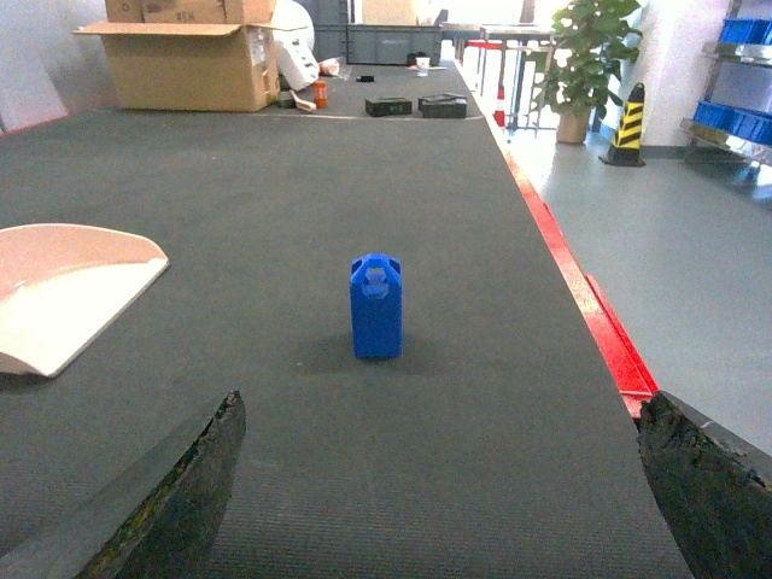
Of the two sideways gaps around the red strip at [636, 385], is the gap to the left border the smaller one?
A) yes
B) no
B) no
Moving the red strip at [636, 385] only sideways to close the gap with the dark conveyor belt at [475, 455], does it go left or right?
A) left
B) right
A) left
